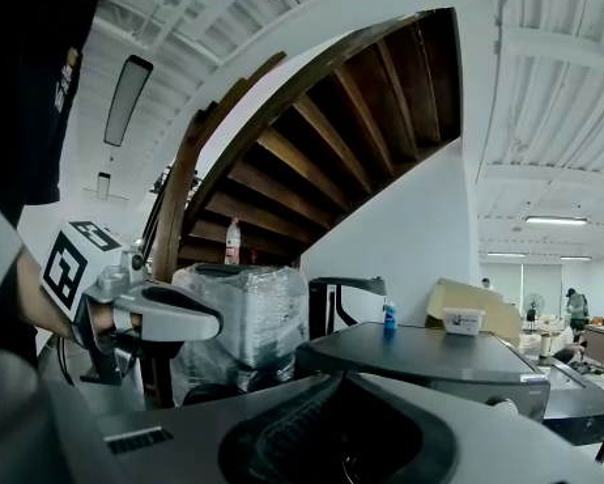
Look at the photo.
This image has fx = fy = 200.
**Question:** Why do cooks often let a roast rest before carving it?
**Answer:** Resting helps the meat hold on to more of its juices when it is cut.

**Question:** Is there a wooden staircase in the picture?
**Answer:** Yes, a dark wooden staircase rises in the background.

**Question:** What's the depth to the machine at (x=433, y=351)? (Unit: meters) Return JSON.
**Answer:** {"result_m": 0.40}

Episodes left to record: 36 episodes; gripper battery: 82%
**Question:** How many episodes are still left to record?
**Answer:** 36 episodes.

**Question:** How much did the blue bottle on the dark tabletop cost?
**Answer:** I can't tell its price from the photo.

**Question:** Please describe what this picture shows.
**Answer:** It is a wide-angle indoor view of a white-ceilinged workspace with dark wooden stairs, a plastic-wrapped object, dark tabletops, and a device with a black-and-white marker cube on the left.

